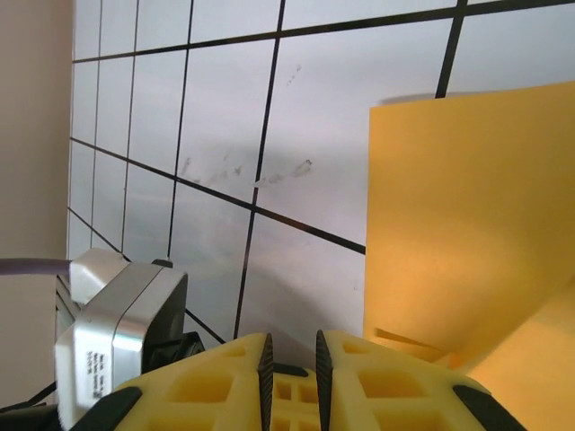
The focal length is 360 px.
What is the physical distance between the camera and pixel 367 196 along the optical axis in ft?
0.530

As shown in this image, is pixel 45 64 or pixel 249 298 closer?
pixel 249 298

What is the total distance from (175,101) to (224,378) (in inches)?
10.13

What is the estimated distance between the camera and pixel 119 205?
37.2 centimetres

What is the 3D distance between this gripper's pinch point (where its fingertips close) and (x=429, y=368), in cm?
3.6

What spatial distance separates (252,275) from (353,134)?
10.8 cm

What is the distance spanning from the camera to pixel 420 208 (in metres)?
0.144

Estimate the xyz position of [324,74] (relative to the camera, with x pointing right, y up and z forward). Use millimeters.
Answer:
(19, 72, 176)

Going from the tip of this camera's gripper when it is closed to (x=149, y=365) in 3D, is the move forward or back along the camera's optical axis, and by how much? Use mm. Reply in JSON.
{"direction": "forward", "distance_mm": 33}

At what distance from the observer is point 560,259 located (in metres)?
0.113

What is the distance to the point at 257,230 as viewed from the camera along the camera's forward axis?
0.217m

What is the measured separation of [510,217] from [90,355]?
0.152 meters

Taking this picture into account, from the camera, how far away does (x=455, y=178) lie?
0.134 metres

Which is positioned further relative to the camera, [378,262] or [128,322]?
[378,262]

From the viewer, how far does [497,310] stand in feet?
0.412

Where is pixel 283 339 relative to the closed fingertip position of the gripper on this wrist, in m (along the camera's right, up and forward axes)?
(-0.004, -0.035, 0.112)

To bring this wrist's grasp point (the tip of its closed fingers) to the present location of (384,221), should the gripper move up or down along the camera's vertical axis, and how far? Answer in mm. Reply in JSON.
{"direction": "up", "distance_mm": 33}

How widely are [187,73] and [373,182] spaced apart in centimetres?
18.3

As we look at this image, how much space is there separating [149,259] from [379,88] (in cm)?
25.8

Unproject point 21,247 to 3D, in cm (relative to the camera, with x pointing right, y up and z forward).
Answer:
(-40.0, -4.2, 52.9)

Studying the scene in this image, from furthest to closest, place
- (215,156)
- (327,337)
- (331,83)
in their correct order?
(215,156)
(331,83)
(327,337)

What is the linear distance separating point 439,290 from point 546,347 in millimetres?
38

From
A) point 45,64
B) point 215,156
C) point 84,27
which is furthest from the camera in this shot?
point 45,64

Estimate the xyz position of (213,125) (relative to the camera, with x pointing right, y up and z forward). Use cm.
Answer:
(-5.1, 6.5, 24.6)

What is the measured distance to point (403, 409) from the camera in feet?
0.185

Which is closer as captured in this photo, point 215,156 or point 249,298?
point 249,298

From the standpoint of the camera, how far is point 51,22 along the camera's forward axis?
0.475m
